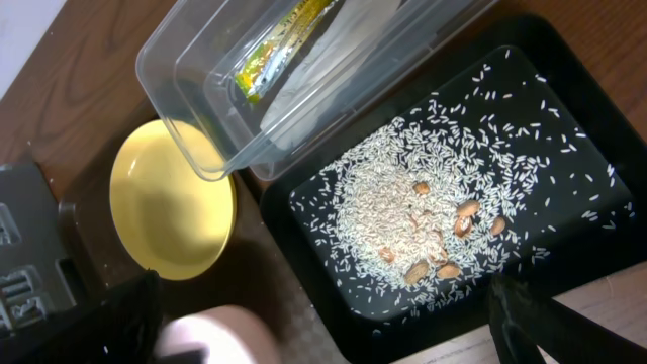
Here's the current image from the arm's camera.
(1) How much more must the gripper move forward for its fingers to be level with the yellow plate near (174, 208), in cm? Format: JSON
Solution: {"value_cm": 27.2}
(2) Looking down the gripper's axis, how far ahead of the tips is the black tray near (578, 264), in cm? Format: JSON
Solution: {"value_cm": 12.9}
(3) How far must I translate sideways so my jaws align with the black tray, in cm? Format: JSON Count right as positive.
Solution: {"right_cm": 19.6}
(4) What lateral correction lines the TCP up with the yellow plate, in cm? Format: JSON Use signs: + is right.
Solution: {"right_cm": -17.9}
